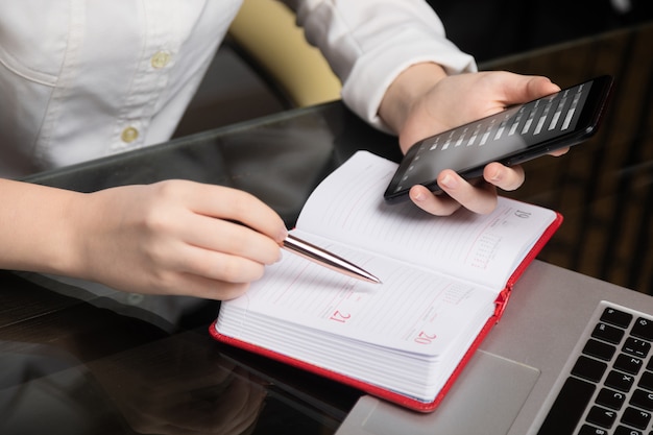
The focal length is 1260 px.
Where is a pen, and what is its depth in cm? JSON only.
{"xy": [327, 259], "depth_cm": 71.5}
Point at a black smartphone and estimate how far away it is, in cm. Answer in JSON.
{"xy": [505, 138], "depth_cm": 76.4}
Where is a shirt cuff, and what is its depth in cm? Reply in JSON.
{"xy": [392, 66], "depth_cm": 93.6}
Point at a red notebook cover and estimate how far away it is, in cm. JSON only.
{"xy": [393, 394], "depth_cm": 66.4}
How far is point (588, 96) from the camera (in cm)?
75.5
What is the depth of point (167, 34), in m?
0.902
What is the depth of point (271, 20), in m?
1.133
